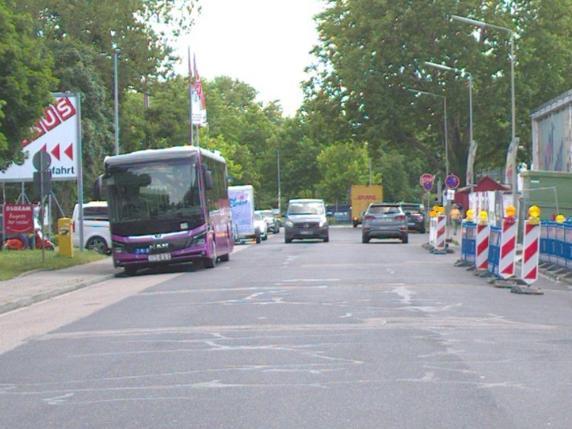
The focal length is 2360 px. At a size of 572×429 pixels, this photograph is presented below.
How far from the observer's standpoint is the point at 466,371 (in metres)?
22.1

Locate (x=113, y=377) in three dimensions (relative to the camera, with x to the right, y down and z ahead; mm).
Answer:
(-1643, 1537, 22412)

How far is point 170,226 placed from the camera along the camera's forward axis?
61074 millimetres

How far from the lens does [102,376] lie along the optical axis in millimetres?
22444

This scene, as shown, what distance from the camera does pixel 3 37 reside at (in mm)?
54463

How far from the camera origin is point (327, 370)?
72.9ft

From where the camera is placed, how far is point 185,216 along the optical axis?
201ft

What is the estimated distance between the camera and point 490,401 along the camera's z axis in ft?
61.2

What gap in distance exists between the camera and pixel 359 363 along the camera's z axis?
2329cm

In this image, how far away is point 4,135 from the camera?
56.0 meters

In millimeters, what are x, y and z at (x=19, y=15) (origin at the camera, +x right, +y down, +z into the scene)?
(-7176, -5324, 63617)
